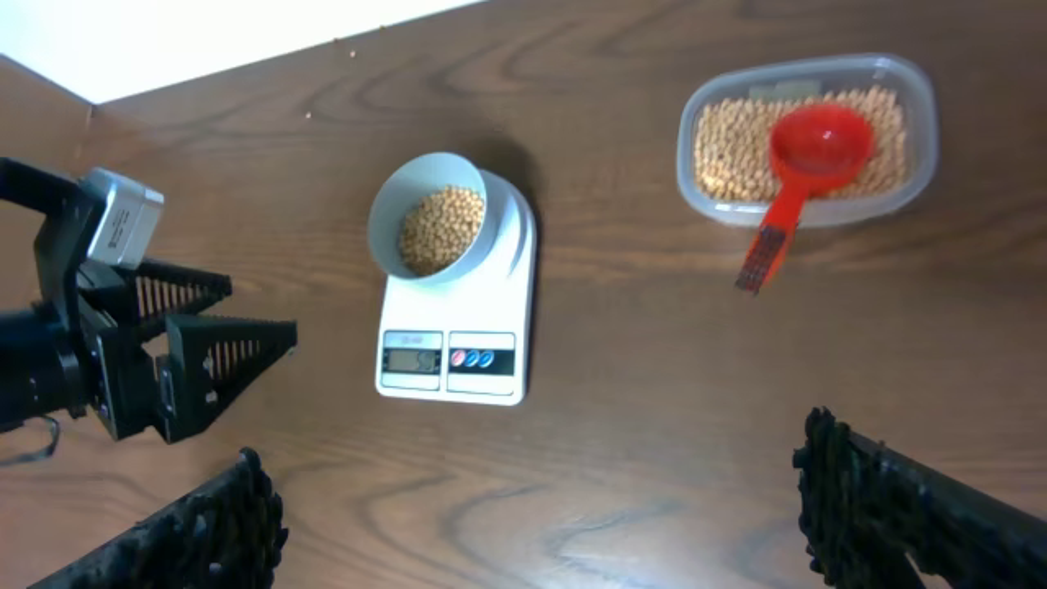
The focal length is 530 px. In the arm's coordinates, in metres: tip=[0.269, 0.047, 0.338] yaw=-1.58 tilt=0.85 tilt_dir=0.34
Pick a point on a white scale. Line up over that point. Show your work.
White scale: pixel (455, 324)
Where the gripper would land: (685, 488)
Offset right in the image: about -0.189 m
Offset up in the image: about 0.140 m
Image right, in the arm's axes = (cos(yaw), sin(yaw)) = (cos(-1.58), sin(-1.58)) = (-0.009, -1.000)
Image up, in the arm's axes = (-sin(yaw), cos(yaw)) = (1.000, -0.009)
Move = offset right * image right + offset up * image up = -0.189 * (-0.009, -1.000) + 0.140 * (1.000, -0.009) = (0.142, 0.188) m
Target = tip + move = (0.269, 0.047) + (0.142, 0.188) = (0.411, 0.235) m
Length of the move = sqrt(0.142^2 + 0.188^2) = 0.236 m
Lined up before moving (within 0.02 m)? 0.236 >= 0.02, so no
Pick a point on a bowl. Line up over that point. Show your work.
Bowl: pixel (437, 170)
Where the gripper would land: (685, 488)
Offset right in the image: about -0.187 m
Offset up in the image: about 0.271 m
Image right, in the arm's axes = (cos(yaw), sin(yaw)) = (cos(-1.58), sin(-1.58)) = (-0.009, -1.000)
Image up, in the arm's axes = (-sin(yaw), cos(yaw)) = (1.000, -0.009)
Move = offset right * image right + offset up * image up = -0.187 * (-0.009, -1.000) + 0.271 * (1.000, -0.009) = (0.273, 0.185) m
Target = tip + move = (0.269, 0.047) + (0.273, 0.185) = (0.542, 0.232) m
Length of the move = sqrt(0.273^2 + 0.185^2) = 0.330 m
Lined up before moving (within 0.02 m)? 0.330 >= 0.02, so no
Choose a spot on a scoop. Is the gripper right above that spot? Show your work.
Scoop: pixel (823, 133)
Where the gripper would land: (685, 488)
Offset right in the image: about 0.124 m
Offset up in the image: about 0.238 m
Image right, in the arm's axes = (cos(yaw), sin(yaw)) = (cos(-1.58), sin(-1.58)) = (-0.009, -1.000)
Image up, in the arm's axes = (-sin(yaw), cos(yaw)) = (1.000, -0.009)
Move = offset right * image right + offset up * image up = 0.124 * (-0.009, -1.000) + 0.238 * (1.000, -0.009) = (0.237, -0.126) m
Target = tip + move = (0.269, 0.047) + (0.237, -0.126) = (0.506, -0.079) m
Length of the move = sqrt(0.237^2 + (-0.126)^2) = 0.268 m
Lined up (within 0.02 m)? 0.268 >= 0.02, so no
